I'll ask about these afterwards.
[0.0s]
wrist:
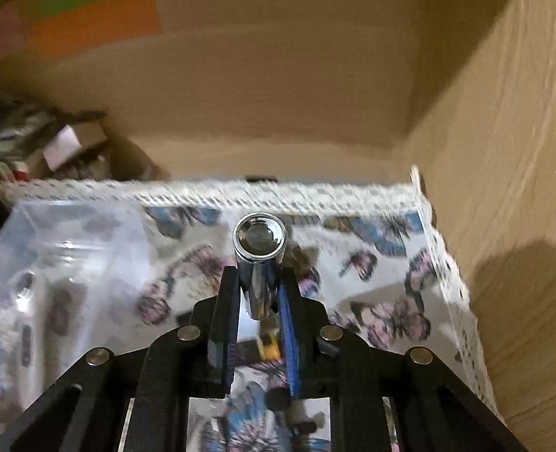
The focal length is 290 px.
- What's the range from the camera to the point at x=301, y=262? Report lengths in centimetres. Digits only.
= 29.2
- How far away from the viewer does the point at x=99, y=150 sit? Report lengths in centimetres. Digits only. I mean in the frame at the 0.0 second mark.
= 35.4
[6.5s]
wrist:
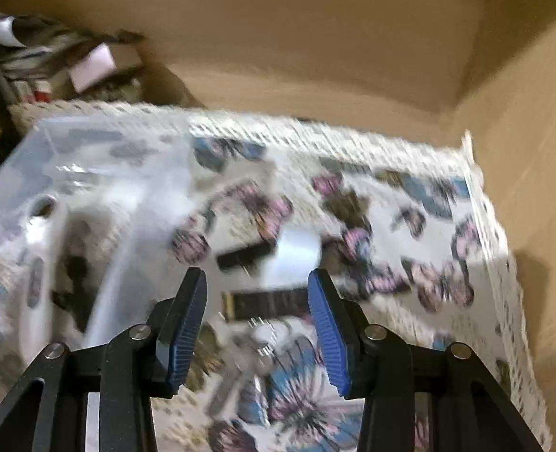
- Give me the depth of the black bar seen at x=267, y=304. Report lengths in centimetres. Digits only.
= 19.9
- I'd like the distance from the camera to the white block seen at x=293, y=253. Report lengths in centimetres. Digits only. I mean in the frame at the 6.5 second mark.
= 20.0
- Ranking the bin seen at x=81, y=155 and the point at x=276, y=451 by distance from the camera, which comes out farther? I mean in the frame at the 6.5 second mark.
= bin seen at x=81, y=155
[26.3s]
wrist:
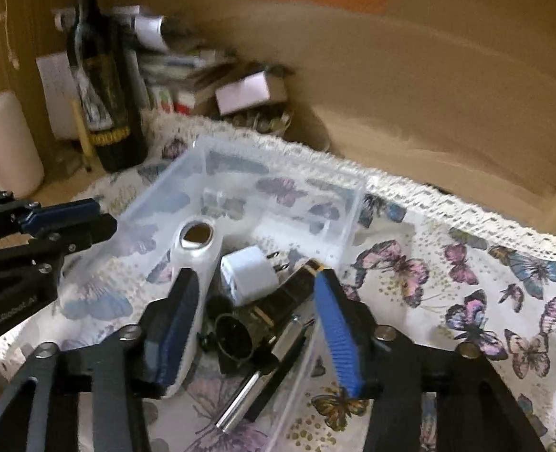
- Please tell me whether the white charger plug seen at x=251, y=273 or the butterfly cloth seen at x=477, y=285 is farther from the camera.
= butterfly cloth
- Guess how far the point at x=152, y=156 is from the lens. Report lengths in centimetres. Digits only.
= 37.6
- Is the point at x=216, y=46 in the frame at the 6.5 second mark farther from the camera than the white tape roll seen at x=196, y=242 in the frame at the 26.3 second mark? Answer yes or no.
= Yes
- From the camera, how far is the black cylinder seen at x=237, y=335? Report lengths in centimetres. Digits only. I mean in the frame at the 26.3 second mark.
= 18.3
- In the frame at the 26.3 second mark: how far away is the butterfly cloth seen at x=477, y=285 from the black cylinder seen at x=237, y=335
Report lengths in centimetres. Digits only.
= 24.6
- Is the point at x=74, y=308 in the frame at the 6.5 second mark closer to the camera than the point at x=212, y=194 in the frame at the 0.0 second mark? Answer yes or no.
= Yes
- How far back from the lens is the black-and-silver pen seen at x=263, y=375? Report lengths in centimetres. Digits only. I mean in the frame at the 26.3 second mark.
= 18.4
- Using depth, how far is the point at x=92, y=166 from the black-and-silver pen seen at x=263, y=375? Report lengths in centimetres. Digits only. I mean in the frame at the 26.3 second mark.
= 37.2
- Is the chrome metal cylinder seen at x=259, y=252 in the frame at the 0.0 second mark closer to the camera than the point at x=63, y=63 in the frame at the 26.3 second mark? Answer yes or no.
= Yes
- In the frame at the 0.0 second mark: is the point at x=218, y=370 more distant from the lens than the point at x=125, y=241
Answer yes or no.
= No
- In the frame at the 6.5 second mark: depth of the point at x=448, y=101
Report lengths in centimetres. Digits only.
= 32.0
